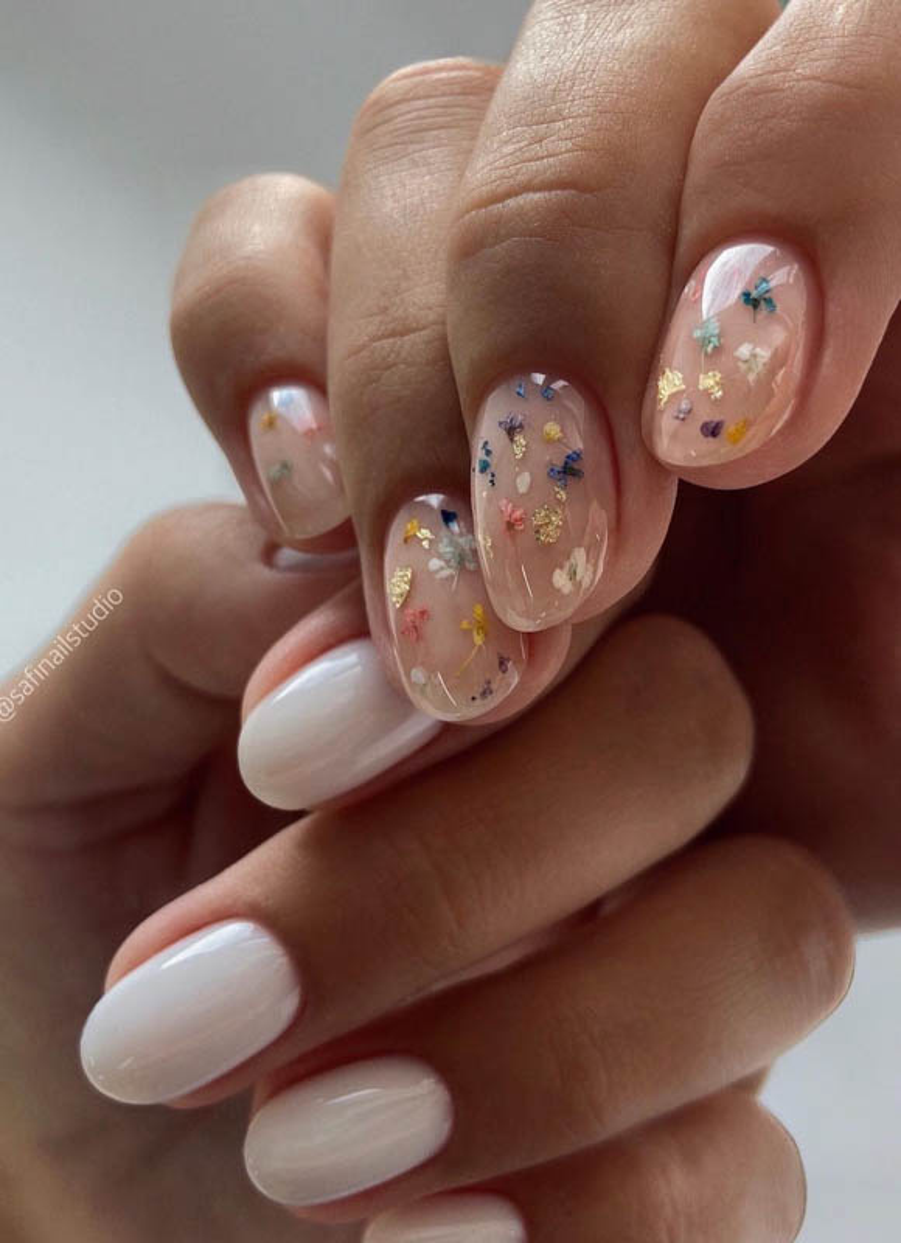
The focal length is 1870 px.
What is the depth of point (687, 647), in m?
0.141
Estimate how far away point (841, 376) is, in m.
0.106
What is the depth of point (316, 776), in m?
0.126
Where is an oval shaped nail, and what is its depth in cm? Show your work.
Location: (541, 497)
Edge pixels: (538, 373), (541, 628)
Apparent span = sqrt((541 - 538)^2 + (628 - 373)^2) = 255 px
True span ≈ 1.5 cm
Distance from the camera = focal length * true span / apparent span = 1870 * 1.5 / 255 = 11.0 cm
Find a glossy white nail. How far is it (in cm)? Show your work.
Location: (190, 1013)
Edge pixels: (89, 1077), (286, 954)
Apparent span = sqrt((286 - 89)^2 + (1077 - 954)^2) = 232 px
True span ≈ 1.6 cm
Distance from the camera = focal length * true span / apparent span = 1870 * 1.6 / 232 = 12.9 cm
